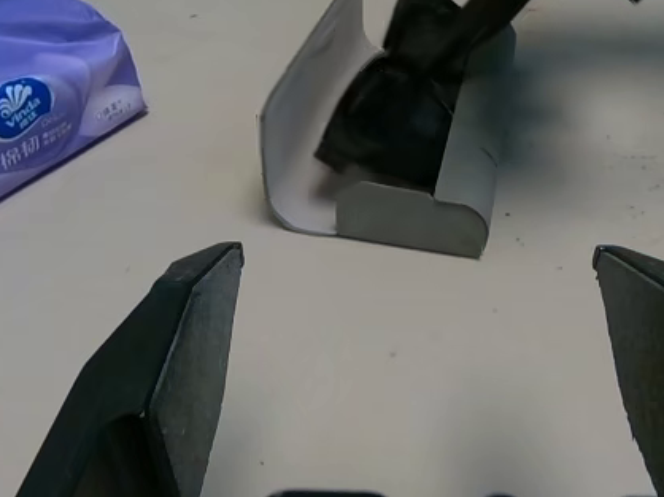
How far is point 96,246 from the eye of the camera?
24.7 cm

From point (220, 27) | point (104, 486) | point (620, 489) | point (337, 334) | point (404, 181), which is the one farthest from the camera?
point (220, 27)

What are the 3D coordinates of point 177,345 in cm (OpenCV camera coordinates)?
(-2.1, 1.3, 8.9)

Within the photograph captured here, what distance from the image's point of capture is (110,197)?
26.8 centimetres

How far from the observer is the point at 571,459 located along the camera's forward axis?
0.564 ft

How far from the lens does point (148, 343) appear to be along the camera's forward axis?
8.8cm

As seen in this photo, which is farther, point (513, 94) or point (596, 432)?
point (513, 94)

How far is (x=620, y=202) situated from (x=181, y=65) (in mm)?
239

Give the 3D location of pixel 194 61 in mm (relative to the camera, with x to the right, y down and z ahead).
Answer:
(-77, -106, 350)

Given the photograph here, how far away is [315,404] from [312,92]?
13.4 cm

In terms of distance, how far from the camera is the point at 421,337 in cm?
20.5

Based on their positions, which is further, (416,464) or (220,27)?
(220,27)

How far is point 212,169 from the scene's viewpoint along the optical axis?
0.909ft

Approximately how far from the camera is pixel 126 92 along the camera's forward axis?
0.964 feet

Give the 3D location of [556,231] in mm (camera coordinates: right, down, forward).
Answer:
(85, -7, 234)

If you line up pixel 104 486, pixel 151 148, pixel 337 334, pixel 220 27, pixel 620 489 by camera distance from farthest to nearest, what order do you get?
1. pixel 220 27
2. pixel 151 148
3. pixel 337 334
4. pixel 620 489
5. pixel 104 486

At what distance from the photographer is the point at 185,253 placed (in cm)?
24.1

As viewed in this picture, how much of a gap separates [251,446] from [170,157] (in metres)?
0.150

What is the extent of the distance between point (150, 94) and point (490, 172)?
0.188 m

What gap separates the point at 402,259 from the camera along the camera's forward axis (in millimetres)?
230

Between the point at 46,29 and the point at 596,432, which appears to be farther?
the point at 46,29

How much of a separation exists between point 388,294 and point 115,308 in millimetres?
95

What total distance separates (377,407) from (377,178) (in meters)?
0.097
